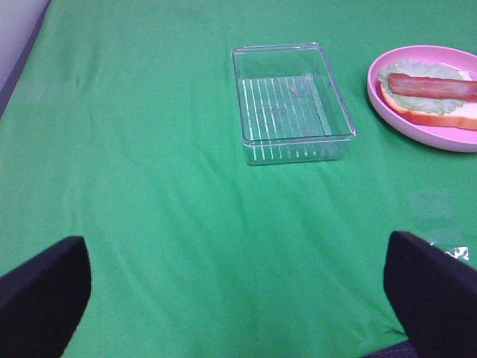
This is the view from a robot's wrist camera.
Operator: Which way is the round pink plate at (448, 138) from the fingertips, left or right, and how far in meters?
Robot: right 0.261 meters
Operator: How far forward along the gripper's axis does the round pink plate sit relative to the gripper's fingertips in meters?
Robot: 0.326 meters
